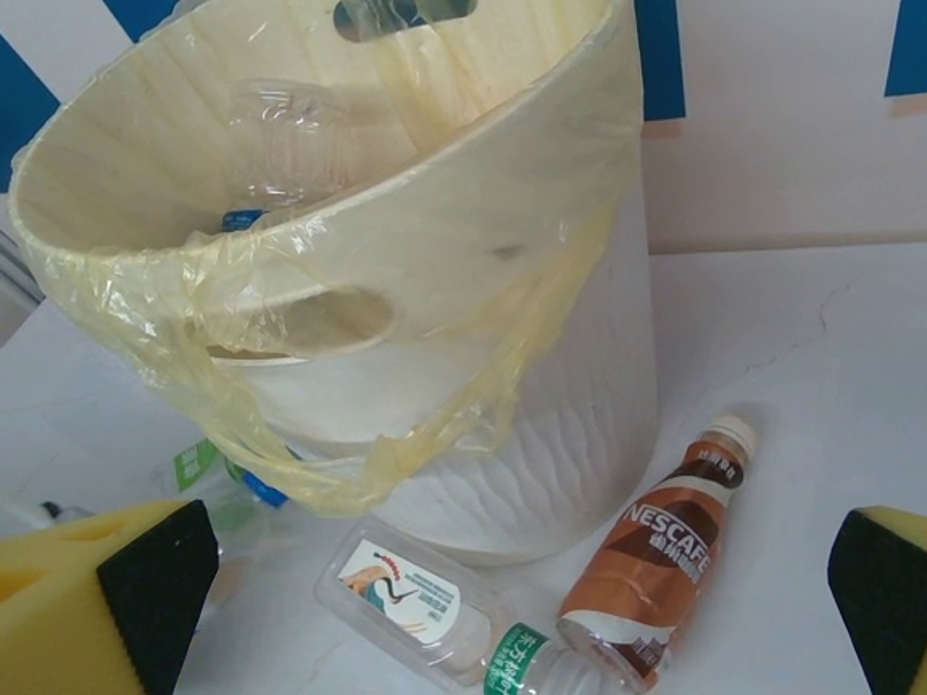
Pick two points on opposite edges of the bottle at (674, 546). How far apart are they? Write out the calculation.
Real span ≈ 5.2 cm
Edges: (624, 513), (709, 570)
Span in pixels = √((709 − 624)² + (570 − 513)²) = 102 px
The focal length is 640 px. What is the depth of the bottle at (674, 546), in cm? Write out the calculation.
Distance = focal length × real span ÷ span in pixels = 640 × 5.2 ÷ 102 = 32.6 cm
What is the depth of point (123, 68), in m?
0.316
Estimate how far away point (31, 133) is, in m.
0.604
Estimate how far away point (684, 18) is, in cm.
39.6
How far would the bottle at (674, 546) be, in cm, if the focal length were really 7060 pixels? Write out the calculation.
Distance = focal length × real span ÷ span in pixels = 7060 × 5.2 ÷ 102 = 359.9 cm
